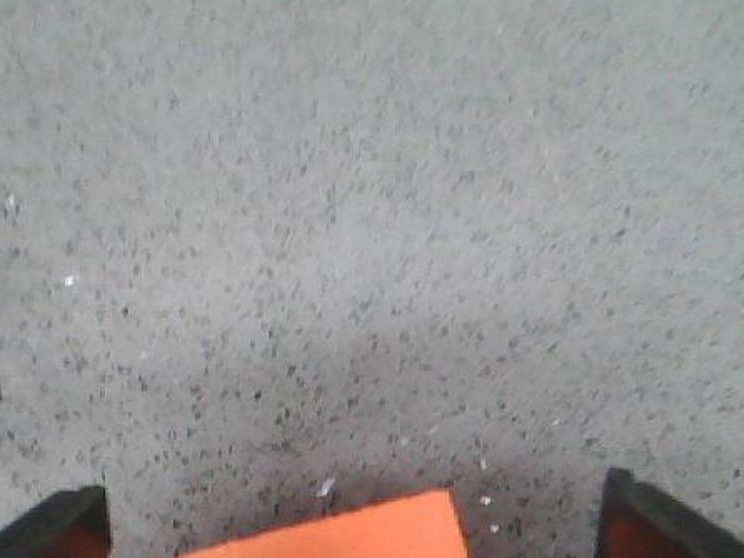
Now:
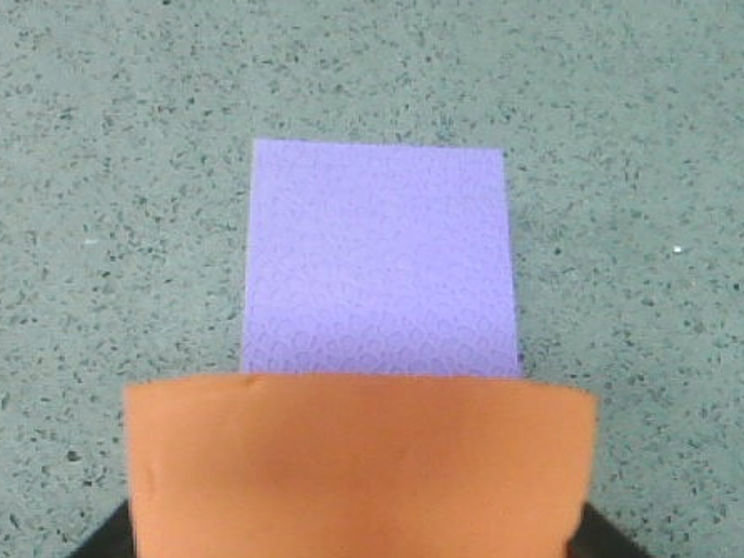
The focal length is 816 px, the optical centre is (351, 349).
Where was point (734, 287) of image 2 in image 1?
[123, 312]
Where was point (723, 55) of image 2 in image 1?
[119, 63]
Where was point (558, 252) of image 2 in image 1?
out of view
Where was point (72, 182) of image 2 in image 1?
out of view
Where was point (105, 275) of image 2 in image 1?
out of view
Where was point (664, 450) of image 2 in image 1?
hidden
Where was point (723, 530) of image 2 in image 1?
out of view
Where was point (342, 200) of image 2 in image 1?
out of view
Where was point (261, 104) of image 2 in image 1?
out of view
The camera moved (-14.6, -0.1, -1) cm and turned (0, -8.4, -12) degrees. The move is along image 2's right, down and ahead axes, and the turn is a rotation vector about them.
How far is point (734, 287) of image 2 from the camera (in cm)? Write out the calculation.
Match in image 1: (123, 312)
Lens distortion: small
With the camera's turn undone = (123, 312) rotated by (0, 8.4, 12) degrees = (259, 280)
Shift in x = 259 - 734 = -475 px
Pixels from centre = 259 - 351 = -92 px
Depth = (focal length * move right - pixels from centre * move ahead) / shift = (816 * (-14.6) - (-92) * (-1)) / (-475) = (-11913.6 - 92) / (-475) = -12005.6 / (-475) = 25.3 cm
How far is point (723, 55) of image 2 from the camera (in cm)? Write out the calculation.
Match in image 1: (119, 63)
Lens distortion: small
With the camera's turn undone = (119, 63) rotated by (0, 8.4, 12) degrees = (305, 41)
Shift in x = 305 - 723 = -418 px
Pixels from centre = 305 - 351 = -46 px
Depth = (focal length * move right - pixels from centre * move ahead) / shift = (816 * (-14.6) - (-46) * (-1)) / (-418) = (-11913.6 - 46) / (-418) = -11959.6 / (-418) = 28.6 cm
